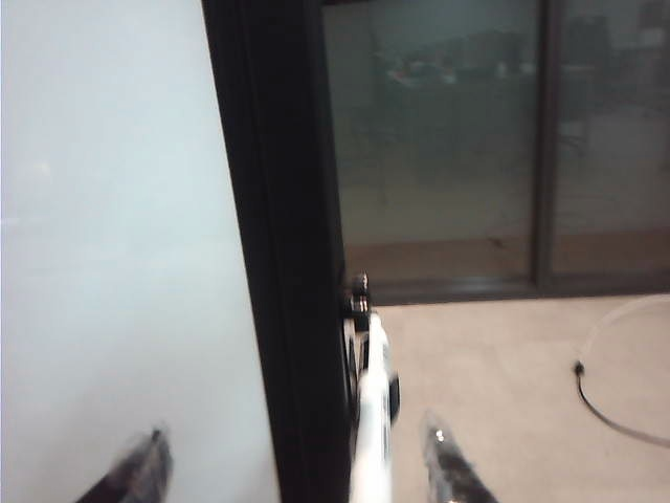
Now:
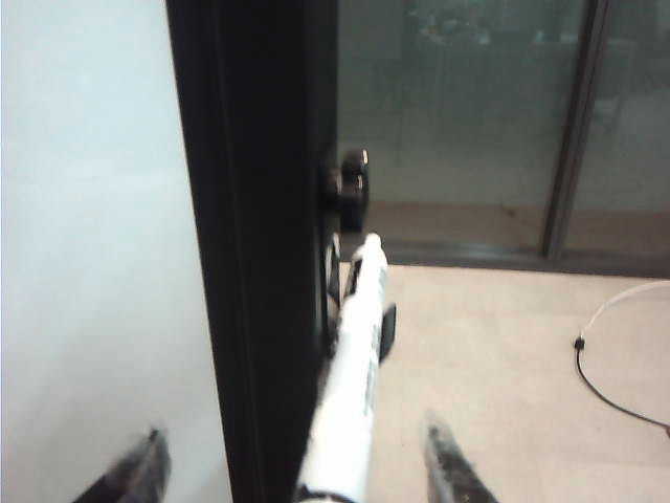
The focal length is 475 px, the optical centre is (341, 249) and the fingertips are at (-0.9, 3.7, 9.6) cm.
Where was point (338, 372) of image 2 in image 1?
[363, 436]
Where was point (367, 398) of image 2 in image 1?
[386, 454]
